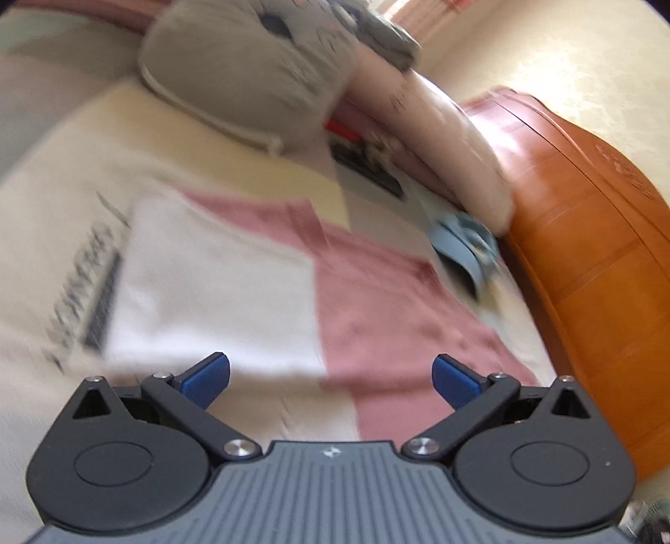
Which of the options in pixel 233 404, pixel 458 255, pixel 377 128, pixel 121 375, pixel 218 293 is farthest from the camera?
pixel 377 128

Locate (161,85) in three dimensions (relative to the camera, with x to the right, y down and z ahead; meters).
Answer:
(-0.208, -0.241, 0.285)

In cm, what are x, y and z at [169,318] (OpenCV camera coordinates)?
(-9.6, 2.2, 16.7)

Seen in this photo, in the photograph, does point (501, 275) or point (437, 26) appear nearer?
point (501, 275)

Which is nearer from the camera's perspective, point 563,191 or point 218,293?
point 218,293

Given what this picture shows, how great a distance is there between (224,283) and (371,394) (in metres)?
0.140

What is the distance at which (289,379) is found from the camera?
0.190 meters

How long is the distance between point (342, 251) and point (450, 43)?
2.372 metres

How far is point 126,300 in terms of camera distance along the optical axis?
0.511 feet

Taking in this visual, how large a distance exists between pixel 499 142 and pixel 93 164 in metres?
1.406

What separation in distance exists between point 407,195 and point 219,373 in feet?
1.891

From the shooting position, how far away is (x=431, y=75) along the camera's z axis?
1.899m

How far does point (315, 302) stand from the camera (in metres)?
0.258

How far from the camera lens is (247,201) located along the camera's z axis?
279 millimetres

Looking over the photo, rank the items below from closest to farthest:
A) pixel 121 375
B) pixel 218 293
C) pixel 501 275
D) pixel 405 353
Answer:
pixel 121 375
pixel 218 293
pixel 405 353
pixel 501 275

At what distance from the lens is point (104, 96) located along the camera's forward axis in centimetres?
23.2

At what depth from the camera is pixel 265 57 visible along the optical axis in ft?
1.074

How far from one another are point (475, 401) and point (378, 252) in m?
0.298

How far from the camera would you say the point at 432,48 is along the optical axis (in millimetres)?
1723

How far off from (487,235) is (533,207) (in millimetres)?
463

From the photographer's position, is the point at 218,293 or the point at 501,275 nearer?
the point at 218,293

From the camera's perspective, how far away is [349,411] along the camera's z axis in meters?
0.212

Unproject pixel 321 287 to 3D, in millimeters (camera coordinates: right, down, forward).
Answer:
(-9, 5, 273)
